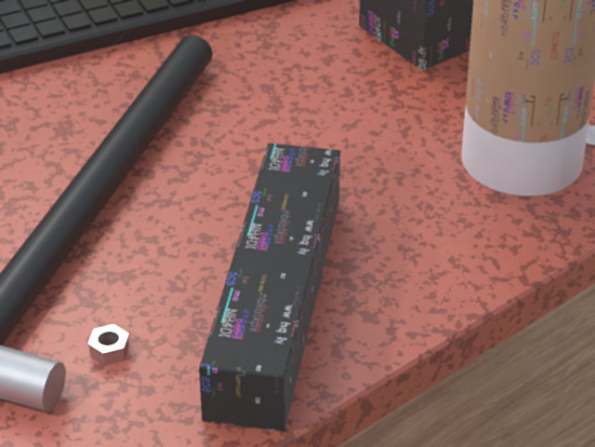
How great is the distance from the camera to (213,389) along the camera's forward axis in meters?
0.831

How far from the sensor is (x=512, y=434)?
182.0 cm

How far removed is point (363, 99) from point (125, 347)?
281 millimetres

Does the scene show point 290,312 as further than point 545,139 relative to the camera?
No

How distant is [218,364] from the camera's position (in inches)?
32.41

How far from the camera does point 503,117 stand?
0.966 meters

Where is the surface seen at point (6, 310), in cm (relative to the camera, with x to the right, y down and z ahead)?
(-15.8, 4.7, 88.2)

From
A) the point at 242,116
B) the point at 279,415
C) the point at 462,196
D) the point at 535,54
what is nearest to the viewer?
the point at 279,415

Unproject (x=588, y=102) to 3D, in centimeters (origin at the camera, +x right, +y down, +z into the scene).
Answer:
(17.4, -7.2, 97.5)

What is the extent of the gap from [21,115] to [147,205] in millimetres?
130

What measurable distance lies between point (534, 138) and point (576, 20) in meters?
0.082

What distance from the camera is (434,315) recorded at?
2.992 ft

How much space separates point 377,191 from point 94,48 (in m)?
0.245

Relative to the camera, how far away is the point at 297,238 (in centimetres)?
90.1

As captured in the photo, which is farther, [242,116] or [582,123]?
[242,116]

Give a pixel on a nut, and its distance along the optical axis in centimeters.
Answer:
(109, 338), 89.0 centimeters

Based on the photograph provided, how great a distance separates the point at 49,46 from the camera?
1102 mm

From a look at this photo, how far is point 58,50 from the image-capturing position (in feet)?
3.630
